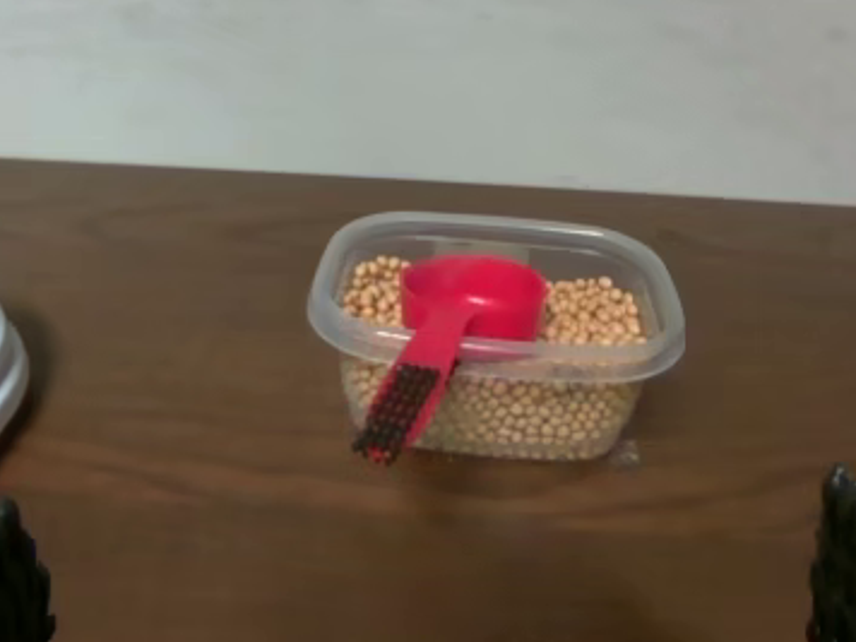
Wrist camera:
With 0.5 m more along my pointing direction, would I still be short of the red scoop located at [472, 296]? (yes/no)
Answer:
no
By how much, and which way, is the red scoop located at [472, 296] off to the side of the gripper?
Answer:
Something like 0.026 m to the right.
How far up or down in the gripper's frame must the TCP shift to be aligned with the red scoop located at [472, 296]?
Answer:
It's 0.072 m down.
